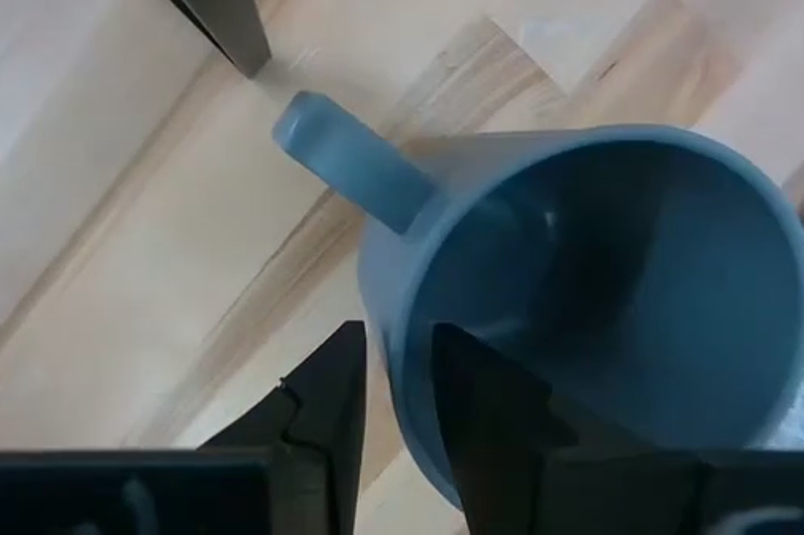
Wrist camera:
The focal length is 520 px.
> Suppose I flip the picture like a mirror. Where does the grey-blue mug land relative to the handle: left or right?
A: left B: right
A
> If the robot collected items in top-down order as shown in the photo, which of the handle or the grey-blue mug would be collected later?
A: the handle B: the grey-blue mug
B
> Suppose a laser rangefinder on the camera measures both. Which reflection returns sooner, the handle or the grey-blue mug?
A: the handle B: the grey-blue mug
A
> With focus locked on the grey-blue mug, does the handle sit behind the focus or in front of the focus?
A: in front of the focus B: behind the focus
A
> For the handle to have a larger x coordinate than the grey-blue mug, which way must the x-axis increase across the image: left or right?
A: left B: right
A
